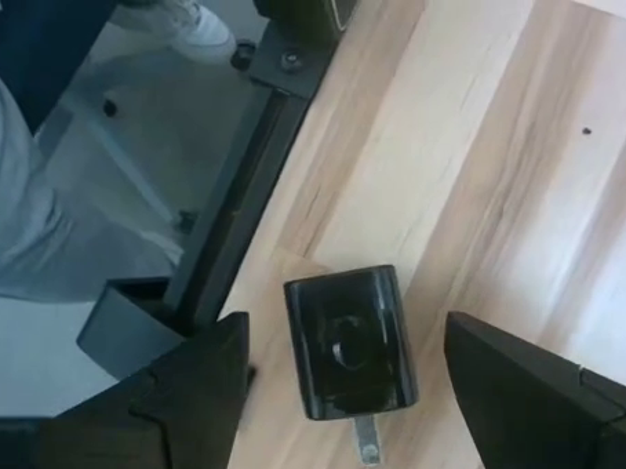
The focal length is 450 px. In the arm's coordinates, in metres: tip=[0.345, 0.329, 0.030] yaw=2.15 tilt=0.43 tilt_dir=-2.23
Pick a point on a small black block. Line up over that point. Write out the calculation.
Small black block: pixel (346, 342)
Going straight down, the gripper lands at: (351, 324)
Gap right in the picture ≈ -0.001 m
Gap up in the picture ≈ -0.005 m
Picture right, in the arm's axes = (cos(yaw), sin(yaw)) = (cos(2.15), sin(2.15)) = (-0.547, 0.837)
Picture up, in the arm's axes = (-sin(yaw), cos(yaw)) = (-0.837, -0.547)
Move = gap right · picture right + gap up · picture up = -0.001 · (-0.547, 0.837) + (-0.005) · (-0.837, -0.547) = (0.005, 0.002) m
Goal = tip + move = (0.345, 0.329) + (0.005, 0.002) = (0.350, 0.331) m
Distance to move = √(0.005² + 0.002²) = 0.005 m
Lined up before moving (within 0.02 m)? 0.005 < 0.02, so yes
